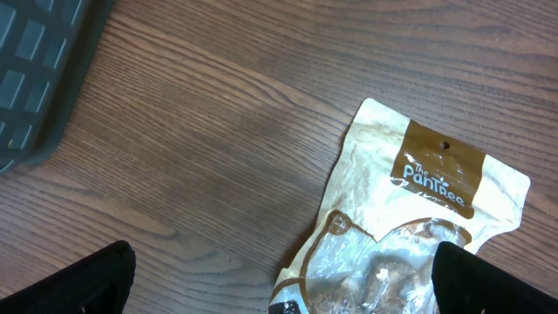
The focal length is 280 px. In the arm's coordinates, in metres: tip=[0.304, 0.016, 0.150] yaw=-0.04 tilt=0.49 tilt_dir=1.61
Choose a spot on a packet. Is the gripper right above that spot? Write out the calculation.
Packet: at (421, 192)
Where the gripper would land: (286, 201)
Error right in the image ≈ 0.106 m
Error up in the image ≈ 0.012 m
Image right, in the arm's axes = (cos(yaw), sin(yaw)) = (cos(-0.04), sin(-0.04)) = (0.999, -0.040)
Image up, in the arm's axes = (-sin(yaw), cos(yaw)) = (0.040, 0.999)
Move = error right * image right + error up * image up = 0.106 * (0.999, -0.040) + 0.012 * (0.040, 0.999) = (0.106, 0.008) m
Goal = tip + move = (0.304, 0.016) + (0.106, 0.008) = (0.410, 0.024) m
Distance to move = sqrt(0.106^2 + 0.008^2) = 0.106 m
Lined up (within 0.02 m)? 0.106 >= 0.02, so no
